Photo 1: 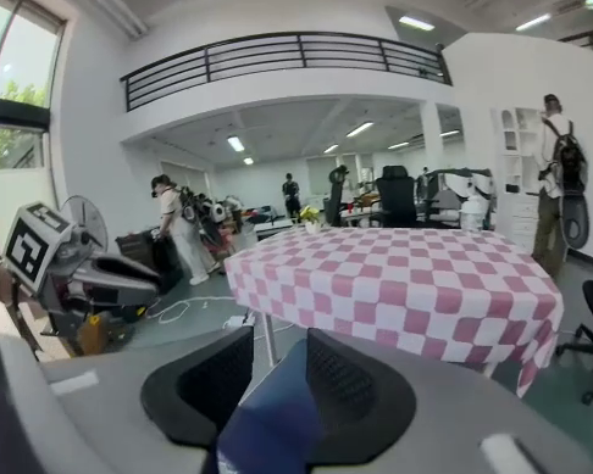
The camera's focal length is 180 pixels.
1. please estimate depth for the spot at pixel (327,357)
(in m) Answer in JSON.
{"value_m": 0.08}
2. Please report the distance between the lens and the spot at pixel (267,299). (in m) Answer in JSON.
{"value_m": 0.73}
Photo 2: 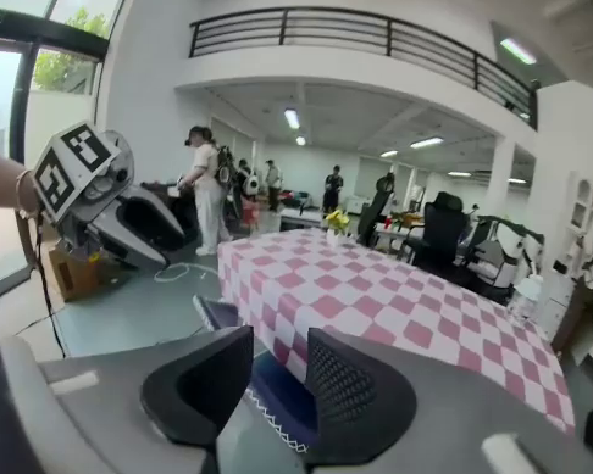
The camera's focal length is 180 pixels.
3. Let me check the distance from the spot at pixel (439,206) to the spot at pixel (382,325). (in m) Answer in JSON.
{"value_m": 2.04}
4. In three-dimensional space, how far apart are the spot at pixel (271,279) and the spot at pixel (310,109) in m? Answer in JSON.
{"value_m": 4.23}
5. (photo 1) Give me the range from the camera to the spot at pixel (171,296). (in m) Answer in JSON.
{"value_m": 1.93}
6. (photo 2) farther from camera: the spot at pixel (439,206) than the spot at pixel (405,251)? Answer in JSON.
{"value": false}
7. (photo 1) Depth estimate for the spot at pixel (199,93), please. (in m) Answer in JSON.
{"value_m": 2.05}
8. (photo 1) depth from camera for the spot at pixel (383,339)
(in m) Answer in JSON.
{"value_m": 0.50}
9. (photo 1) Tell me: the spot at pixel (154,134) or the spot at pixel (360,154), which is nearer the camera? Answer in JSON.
{"value": "spot at pixel (154,134)"}
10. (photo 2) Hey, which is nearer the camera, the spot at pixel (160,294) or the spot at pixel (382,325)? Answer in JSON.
{"value": "spot at pixel (382,325)"}
